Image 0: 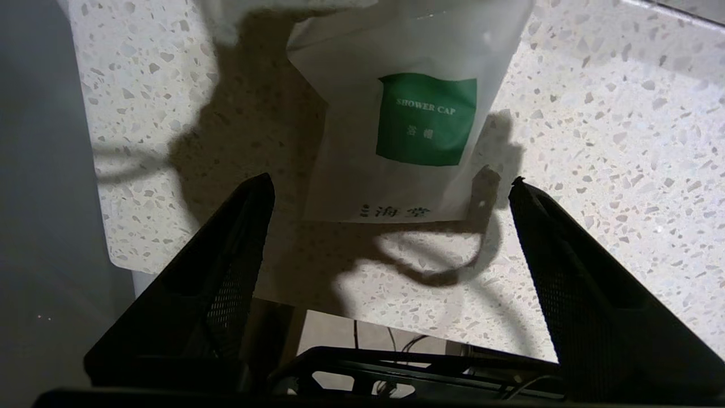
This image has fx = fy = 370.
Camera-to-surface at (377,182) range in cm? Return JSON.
{"result_cm": 12.6}

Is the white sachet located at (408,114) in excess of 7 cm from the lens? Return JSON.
{"result": true}

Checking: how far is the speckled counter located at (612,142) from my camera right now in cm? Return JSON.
{"result_cm": 13.7}

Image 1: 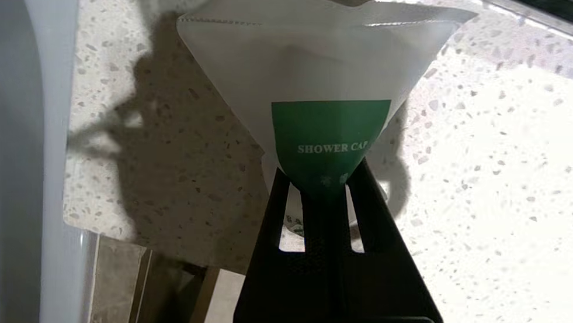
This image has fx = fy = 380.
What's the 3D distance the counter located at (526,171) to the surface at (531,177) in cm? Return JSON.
{"result_cm": 0.4}

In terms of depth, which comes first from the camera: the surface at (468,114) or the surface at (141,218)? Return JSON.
{"result": "surface at (468,114)"}

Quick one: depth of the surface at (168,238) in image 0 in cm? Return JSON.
{"result_cm": 17.5}

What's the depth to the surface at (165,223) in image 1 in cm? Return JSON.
{"result_cm": 20.2}

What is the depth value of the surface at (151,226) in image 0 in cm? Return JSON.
{"result_cm": 17.2}

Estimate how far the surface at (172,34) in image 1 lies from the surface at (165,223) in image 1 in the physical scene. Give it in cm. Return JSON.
{"result_cm": 9.8}

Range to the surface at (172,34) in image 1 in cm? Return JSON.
{"result_cm": 15.7}

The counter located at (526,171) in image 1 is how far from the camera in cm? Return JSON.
{"result_cm": 17.6}

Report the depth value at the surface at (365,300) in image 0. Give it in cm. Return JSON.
{"result_cm": 18.9}

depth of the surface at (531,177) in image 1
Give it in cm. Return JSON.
{"result_cm": 17.8}

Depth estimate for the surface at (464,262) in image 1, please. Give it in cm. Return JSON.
{"result_cm": 20.2}

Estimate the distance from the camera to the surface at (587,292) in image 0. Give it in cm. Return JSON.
{"result_cm": 7.8}

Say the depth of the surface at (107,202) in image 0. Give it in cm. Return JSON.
{"result_cm": 16.5}

